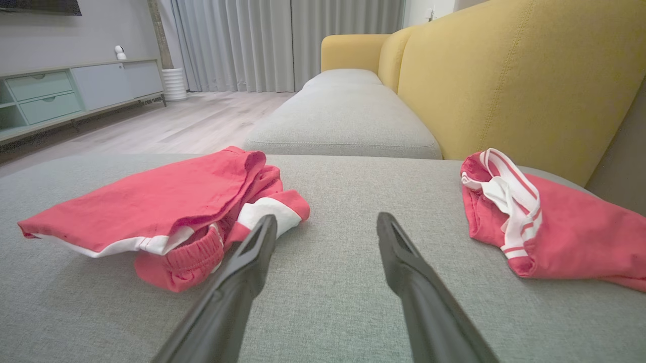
depth of pixel x=373, y=40
Measure in inches. Roughly is fine. Answer in JSON.
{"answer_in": 99}
Compare the depth of the yellow backrest seen at x=504, y=85 and pixel x=394, y=77; which is closer to the camera? Answer in JSON.
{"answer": "yellow backrest seen at x=504, y=85"}
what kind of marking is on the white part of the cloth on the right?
it has red stripes running along it.
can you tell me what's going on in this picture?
a two-fingered gripper is over a grey sofa seat with a crumpled red and white garment on each side, in a living room.
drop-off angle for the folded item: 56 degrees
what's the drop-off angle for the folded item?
56 degrees
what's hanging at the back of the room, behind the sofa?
grey curtains
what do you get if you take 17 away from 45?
28
How far away from the viewer does pixel x=194, y=242 sit, in inches? Roughly is fine. Answer in JSON.
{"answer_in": 7}
